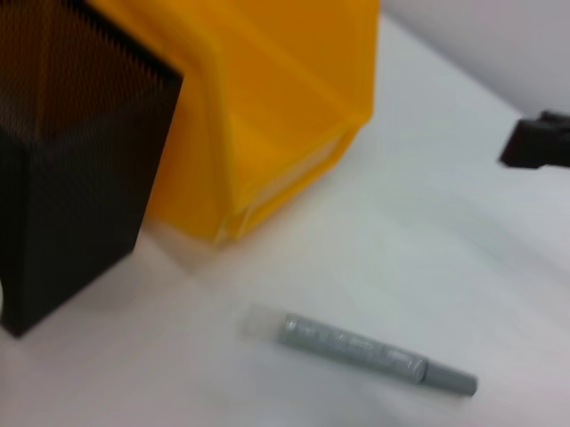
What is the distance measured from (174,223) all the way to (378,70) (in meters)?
0.306

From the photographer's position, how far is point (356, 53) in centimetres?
31.6

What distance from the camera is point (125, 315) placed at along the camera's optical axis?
258 mm

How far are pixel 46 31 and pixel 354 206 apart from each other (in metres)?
0.219

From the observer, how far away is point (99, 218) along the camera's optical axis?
22.2 cm

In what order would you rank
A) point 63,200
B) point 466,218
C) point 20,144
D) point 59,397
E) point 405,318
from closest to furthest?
point 20,144
point 63,200
point 59,397
point 405,318
point 466,218

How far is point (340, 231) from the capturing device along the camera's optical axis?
0.350 meters

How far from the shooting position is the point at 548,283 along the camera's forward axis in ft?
1.296

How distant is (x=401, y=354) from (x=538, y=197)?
26.0cm

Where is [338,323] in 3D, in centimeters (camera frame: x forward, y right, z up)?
(30.1, 3.3, -6.0)

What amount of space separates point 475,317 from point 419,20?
0.390 metres

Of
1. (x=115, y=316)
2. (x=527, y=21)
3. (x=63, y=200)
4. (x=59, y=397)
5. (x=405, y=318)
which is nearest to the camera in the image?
(x=63, y=200)

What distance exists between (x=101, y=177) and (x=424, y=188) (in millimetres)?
280

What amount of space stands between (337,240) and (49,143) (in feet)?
0.696

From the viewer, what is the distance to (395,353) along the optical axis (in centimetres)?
28.6

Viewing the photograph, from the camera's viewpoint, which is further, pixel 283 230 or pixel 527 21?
pixel 527 21

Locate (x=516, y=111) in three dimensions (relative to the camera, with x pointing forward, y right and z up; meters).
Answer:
(0.571, 0.247, 0.109)

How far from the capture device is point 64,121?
0.254m

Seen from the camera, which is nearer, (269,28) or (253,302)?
(253,302)

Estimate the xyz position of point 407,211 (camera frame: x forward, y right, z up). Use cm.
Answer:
(39.0, 9.2, 0.3)

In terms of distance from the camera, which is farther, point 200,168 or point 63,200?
point 200,168

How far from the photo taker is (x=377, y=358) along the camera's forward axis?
0.282m

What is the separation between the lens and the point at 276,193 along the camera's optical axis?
0.956 ft
